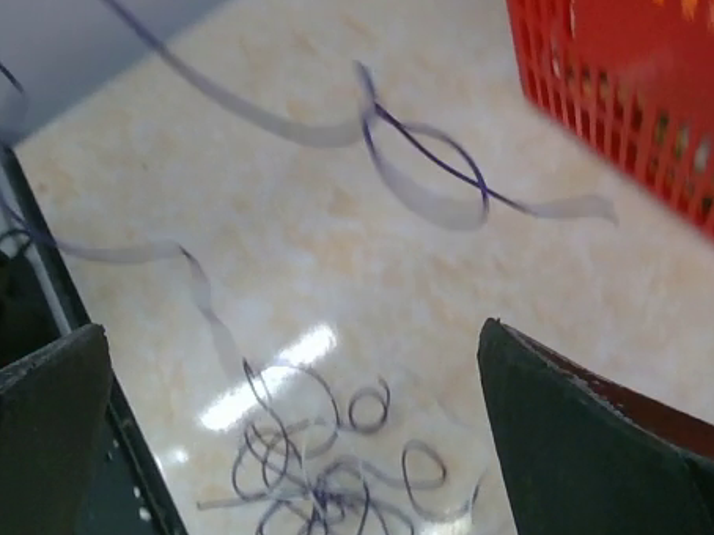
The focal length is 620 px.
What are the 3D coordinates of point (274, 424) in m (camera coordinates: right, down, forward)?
(-0.063, 0.118, 0.464)

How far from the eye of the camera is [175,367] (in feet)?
1.646

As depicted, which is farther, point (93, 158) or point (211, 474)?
point (93, 158)

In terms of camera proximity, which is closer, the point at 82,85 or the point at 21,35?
the point at 21,35

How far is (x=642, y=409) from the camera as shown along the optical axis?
0.320ft

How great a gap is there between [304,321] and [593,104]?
269 millimetres

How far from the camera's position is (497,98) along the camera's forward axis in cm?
55.8

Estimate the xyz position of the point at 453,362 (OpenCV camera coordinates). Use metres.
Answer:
(0.070, 0.069, 0.458)

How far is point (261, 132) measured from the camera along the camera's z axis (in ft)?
1.964

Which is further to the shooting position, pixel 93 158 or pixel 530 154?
pixel 93 158

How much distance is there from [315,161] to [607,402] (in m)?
0.490

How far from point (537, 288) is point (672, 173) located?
120 millimetres

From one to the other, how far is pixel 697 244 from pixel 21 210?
619 mm

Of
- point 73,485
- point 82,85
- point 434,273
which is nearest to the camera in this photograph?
point 73,485

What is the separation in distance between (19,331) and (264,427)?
218 millimetres

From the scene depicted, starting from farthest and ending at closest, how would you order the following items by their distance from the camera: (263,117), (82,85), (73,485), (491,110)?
(82,85), (263,117), (491,110), (73,485)

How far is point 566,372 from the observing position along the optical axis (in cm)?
11.3

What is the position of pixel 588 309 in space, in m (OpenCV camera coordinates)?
(0.166, 0.030, 0.456)

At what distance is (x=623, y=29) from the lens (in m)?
0.367

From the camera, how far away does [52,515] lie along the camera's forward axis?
110 mm

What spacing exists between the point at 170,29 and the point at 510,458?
0.741 meters

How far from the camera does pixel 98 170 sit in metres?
0.623

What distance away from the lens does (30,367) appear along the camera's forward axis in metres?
0.106
